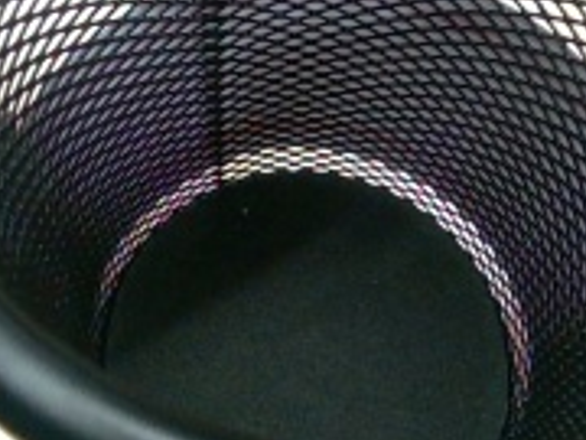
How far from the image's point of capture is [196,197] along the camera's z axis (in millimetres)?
156

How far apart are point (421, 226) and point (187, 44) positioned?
6.4 cm

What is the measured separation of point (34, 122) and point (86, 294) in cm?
3.8

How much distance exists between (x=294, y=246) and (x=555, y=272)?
0.052m

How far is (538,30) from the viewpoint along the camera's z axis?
117mm

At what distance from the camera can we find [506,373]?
0.136 m

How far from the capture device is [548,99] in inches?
4.75

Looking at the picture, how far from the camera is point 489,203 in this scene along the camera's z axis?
0.143 meters

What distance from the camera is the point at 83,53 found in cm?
10.9

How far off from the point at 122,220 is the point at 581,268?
8.4 centimetres

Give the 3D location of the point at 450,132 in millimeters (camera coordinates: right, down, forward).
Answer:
(32, -18, 141)

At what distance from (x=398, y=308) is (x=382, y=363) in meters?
0.012

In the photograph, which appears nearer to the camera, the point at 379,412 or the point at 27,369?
the point at 27,369

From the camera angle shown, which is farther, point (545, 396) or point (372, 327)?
point (372, 327)

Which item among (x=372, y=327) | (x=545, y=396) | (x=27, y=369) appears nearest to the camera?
(x=27, y=369)

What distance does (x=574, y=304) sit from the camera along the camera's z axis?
0.389ft

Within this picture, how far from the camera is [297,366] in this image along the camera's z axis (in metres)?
0.134

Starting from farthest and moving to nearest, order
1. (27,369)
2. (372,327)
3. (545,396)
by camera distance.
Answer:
(372,327) > (545,396) > (27,369)

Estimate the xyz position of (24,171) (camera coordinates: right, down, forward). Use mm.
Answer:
(-39, -7, 102)

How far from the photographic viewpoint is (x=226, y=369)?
0.438ft

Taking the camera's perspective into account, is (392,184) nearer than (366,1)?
No

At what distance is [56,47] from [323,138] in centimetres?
6.7

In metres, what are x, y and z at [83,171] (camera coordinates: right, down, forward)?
(-0.036, -0.008, 0.120)
